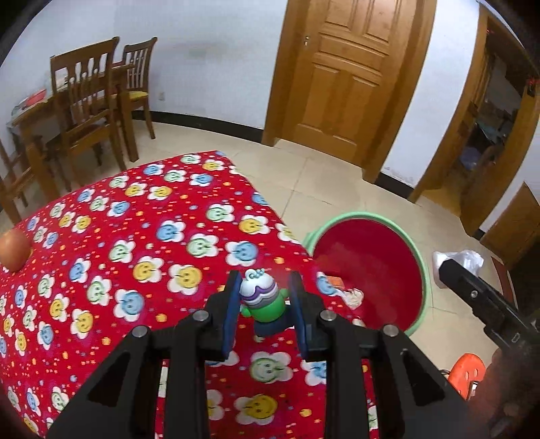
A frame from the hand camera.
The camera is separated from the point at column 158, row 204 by 28 centimetres.
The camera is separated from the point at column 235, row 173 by 35 centimetres.
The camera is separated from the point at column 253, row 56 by 114 centimetres.
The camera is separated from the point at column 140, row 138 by 151 centimetres.
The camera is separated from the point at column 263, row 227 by 27 centimetres.
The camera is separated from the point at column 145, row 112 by 129 centimetres.
